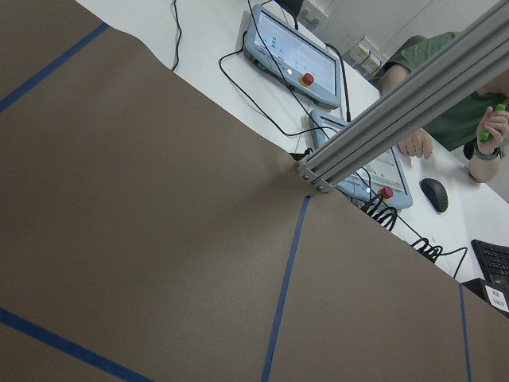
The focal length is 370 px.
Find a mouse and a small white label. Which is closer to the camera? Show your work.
Mouse: pixel (432, 187), depth: about 106.1 cm
Small white label: pixel (495, 296), depth: about 88.5 cm
Comparison: 88.5 < 106.1
Closer: small white label
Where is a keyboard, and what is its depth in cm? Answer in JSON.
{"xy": [491, 256], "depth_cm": 108.8}
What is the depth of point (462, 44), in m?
0.409
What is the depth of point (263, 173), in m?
0.578
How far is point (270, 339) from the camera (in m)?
0.448
